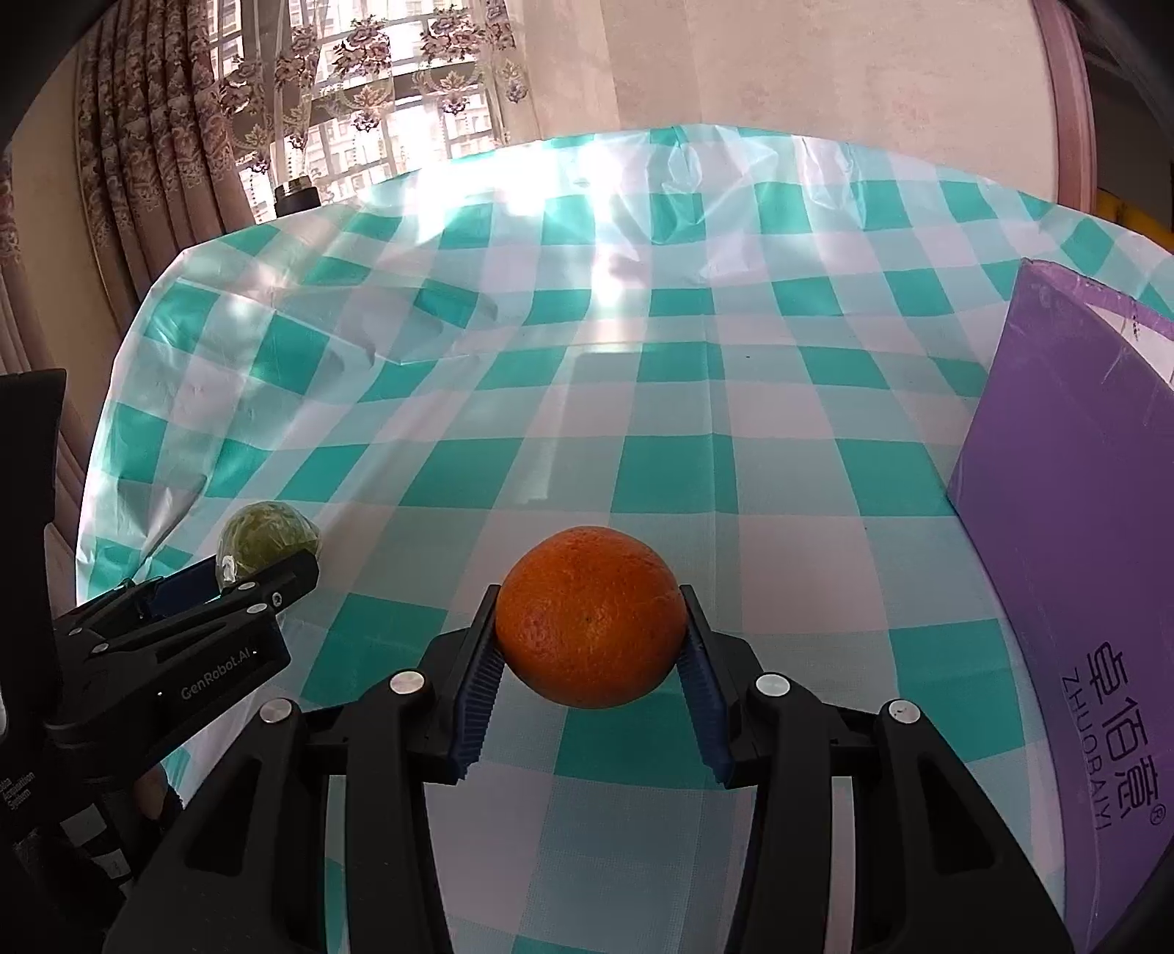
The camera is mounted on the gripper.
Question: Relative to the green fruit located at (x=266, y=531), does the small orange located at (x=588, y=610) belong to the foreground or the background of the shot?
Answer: The foreground

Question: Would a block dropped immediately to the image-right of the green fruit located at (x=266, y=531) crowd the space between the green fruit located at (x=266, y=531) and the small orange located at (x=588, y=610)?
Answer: Yes

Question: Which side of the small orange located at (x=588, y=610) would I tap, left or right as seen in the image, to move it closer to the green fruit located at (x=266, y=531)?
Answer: Right

